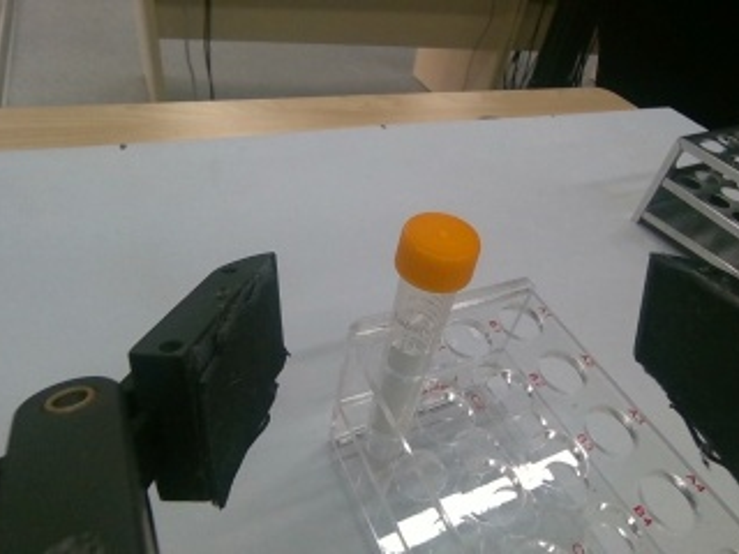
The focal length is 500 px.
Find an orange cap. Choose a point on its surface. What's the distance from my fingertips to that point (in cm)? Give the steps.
Where the fingertips would meet: pixel (453, 286), depth ≈ 11.2 cm
Orange cap: pixel (437, 252), depth ≈ 12.4 cm
Forward = object depth - fingertip depth = 12.4 - 11.2 = 1.2 cm
Right of the fingertips ≈ -0.3 cm
Down from the fingertips ≈ -0.8 cm
Total distance = √(forward² + right² + down²) = √(1.2² + (-0.3)² + (-0.8)²) = 1.5 cm
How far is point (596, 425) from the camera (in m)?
0.160
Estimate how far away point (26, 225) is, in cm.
26.7
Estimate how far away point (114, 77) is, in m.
1.834
